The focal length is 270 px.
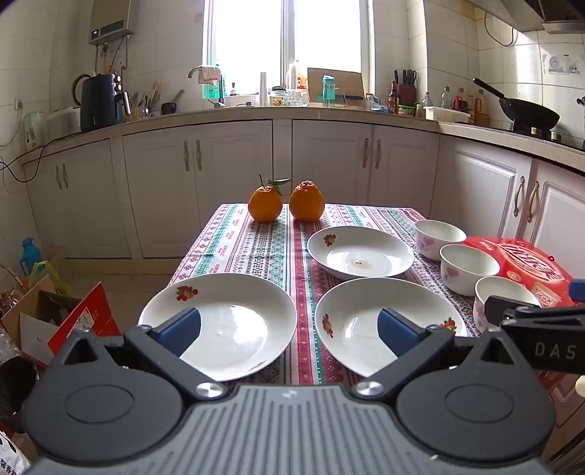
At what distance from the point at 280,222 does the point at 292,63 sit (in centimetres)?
129.6

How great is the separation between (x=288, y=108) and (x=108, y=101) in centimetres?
93.9

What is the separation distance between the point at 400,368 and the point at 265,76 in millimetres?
1672

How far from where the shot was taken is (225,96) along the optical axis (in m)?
1.47

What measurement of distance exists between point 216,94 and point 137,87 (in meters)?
0.57

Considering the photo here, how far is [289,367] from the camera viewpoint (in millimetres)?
265

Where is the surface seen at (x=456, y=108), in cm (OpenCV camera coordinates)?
(98.5, -81.4, 124.5)

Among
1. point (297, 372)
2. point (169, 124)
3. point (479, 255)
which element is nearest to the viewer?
point (297, 372)

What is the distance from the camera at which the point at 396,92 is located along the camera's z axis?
4.650 feet

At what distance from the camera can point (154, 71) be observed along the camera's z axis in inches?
52.10

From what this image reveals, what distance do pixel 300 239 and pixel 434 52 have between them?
1.57 m

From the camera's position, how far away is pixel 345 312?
0.33 meters

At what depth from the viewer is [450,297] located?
367mm

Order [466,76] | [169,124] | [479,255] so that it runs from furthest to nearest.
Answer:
[466,76]
[169,124]
[479,255]

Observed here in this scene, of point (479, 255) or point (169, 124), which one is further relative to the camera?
point (169, 124)

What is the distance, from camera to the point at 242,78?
150.2cm

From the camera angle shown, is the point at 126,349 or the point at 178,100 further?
the point at 178,100

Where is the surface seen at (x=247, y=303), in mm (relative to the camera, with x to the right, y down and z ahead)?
(-55, 76, 349)

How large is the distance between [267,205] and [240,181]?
69.4cm

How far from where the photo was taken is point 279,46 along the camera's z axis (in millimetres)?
1436

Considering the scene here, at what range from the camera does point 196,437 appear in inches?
1.68

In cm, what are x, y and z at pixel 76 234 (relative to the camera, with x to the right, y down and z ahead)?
(-129.1, -6.6, 127.9)

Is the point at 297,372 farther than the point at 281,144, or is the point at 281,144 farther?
the point at 281,144
